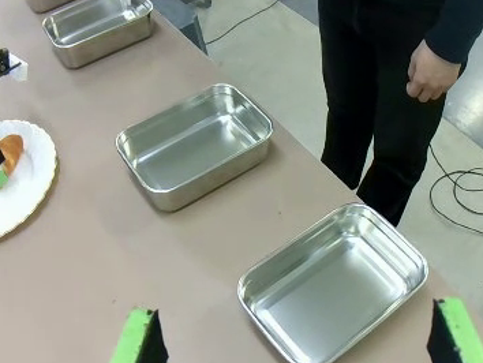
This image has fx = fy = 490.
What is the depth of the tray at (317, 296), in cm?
54.3
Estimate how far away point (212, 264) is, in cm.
56.5
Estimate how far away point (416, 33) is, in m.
0.878
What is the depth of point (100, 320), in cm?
51.7
